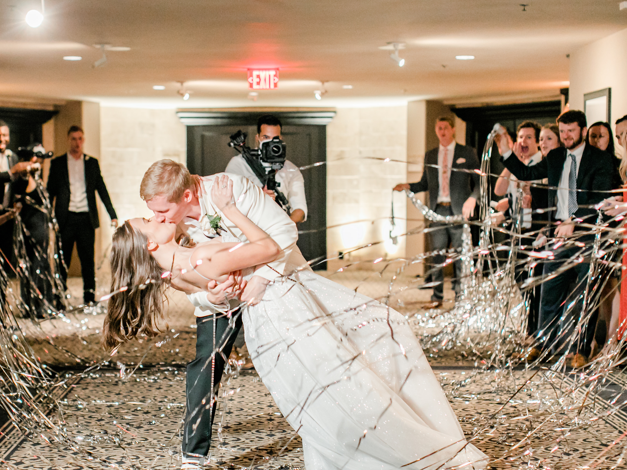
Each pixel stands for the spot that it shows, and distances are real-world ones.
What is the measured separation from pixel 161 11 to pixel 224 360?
361 centimetres

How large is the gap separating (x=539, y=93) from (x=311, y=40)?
539cm

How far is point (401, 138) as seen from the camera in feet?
43.9

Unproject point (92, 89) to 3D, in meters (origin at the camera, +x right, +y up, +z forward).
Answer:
(-2.84, 1.88, 10.99)

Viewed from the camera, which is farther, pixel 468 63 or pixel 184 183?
pixel 468 63

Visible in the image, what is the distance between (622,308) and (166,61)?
203 inches

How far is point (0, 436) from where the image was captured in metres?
3.72

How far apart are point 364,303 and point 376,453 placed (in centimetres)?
52

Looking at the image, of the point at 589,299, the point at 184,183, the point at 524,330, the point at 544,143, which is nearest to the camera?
the point at 184,183

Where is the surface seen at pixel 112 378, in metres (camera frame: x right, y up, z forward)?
(-1.20, -0.86, 5.09)

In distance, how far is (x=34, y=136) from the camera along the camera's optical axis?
12.6m

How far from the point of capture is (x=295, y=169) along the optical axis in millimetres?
5342

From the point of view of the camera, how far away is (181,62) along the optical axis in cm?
858

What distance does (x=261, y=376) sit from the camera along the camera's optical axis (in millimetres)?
2978

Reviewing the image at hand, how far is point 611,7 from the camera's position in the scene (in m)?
5.99

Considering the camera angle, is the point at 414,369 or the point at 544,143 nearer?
the point at 414,369

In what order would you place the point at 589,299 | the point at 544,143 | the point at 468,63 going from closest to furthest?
the point at 589,299 → the point at 544,143 → the point at 468,63

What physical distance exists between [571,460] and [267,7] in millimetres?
3674

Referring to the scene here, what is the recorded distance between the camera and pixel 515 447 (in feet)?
10.7

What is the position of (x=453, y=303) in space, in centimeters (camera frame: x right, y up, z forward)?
(124, -61, 775)

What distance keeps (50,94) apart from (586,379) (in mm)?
9231

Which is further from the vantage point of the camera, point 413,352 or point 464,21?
point 464,21

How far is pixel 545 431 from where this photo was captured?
3816 millimetres
